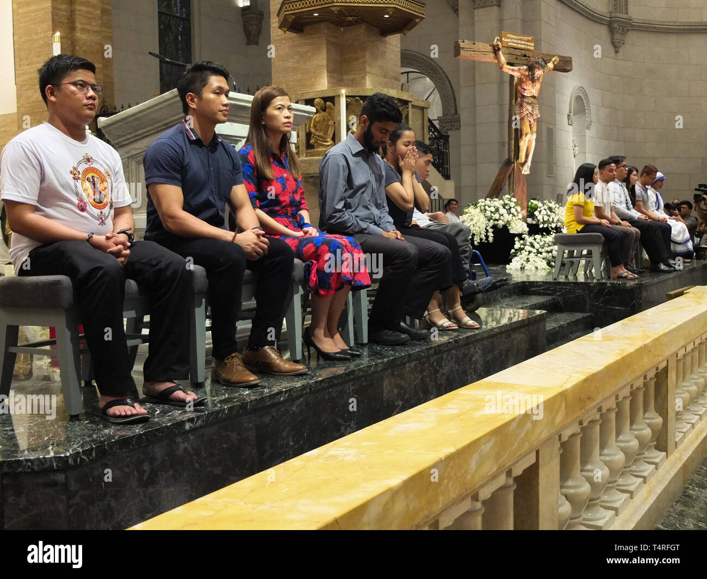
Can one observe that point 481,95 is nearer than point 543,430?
No

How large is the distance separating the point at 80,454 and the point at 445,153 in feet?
47.4

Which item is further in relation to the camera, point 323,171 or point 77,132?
point 323,171

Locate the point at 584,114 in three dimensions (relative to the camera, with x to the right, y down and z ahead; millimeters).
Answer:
(5245, -3969, 17516)

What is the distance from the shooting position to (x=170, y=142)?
3436 millimetres

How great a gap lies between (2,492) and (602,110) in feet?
58.7

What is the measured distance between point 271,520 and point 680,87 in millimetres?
20232

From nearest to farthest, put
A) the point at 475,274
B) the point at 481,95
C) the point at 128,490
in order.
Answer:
the point at 128,490 → the point at 475,274 → the point at 481,95

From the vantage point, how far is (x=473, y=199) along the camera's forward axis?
51.4 ft

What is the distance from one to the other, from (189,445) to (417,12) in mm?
5820

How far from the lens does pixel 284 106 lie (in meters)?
3.99

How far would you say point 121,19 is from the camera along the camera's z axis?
1536 centimetres

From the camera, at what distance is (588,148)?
1756cm

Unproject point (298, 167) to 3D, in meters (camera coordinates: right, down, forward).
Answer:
(-0.30, -0.66, 4.17)

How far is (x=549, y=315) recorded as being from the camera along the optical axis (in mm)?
8008

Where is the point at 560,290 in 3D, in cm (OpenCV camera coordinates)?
(222, 1, 830)

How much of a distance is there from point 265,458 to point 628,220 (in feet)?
23.8

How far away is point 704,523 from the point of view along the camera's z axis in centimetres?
271

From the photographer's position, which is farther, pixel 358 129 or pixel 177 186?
pixel 358 129

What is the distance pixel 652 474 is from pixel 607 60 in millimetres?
17513

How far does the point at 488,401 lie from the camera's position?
79.6 inches

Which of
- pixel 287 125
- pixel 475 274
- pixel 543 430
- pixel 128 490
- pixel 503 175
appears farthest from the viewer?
pixel 503 175

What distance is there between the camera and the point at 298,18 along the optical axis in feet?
25.5
